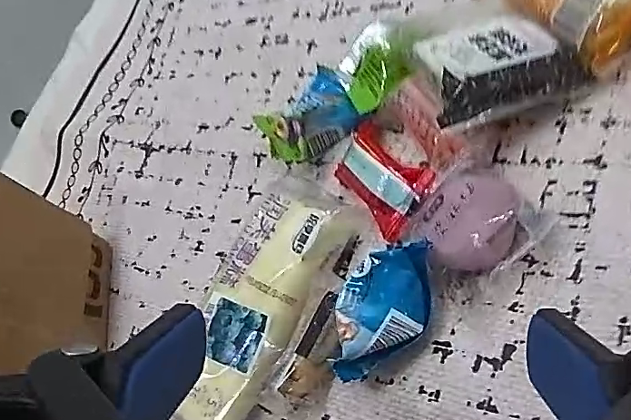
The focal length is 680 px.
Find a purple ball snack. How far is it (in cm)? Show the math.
Pixel: (469, 216)
Opposite edges: (435, 258), (509, 183)
Apparent size = sqrt((509 - 435)^2 + (258 - 183)^2) = 105 px
Physical size: about 3.9 cm
Distance from the camera = focal length * physical size / apparent size = 680 * 3.9 / 105 = 25.3 cm
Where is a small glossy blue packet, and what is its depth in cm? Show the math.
Pixel: (383, 307)
Opposite edges: (336, 307), (429, 314)
Apparent size = sqrt((429 - 336)^2 + (314 - 307)^2) = 93 px
Physical size: about 3.4 cm
Distance from the camera = focal length * physical size / apparent size = 680 * 3.4 / 93 = 24.9 cm
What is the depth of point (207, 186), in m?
0.381
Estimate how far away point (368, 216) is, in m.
0.300
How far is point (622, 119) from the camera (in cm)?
25.0
